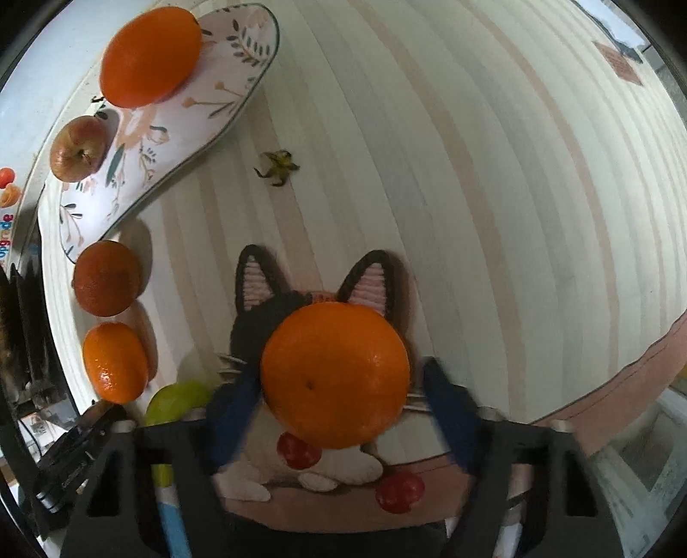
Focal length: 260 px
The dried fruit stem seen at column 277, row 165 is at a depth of 128 mm.
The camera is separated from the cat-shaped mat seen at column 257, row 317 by 140 mm.
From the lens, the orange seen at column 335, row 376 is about 91 mm away.
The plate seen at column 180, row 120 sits 131 mm from the camera.
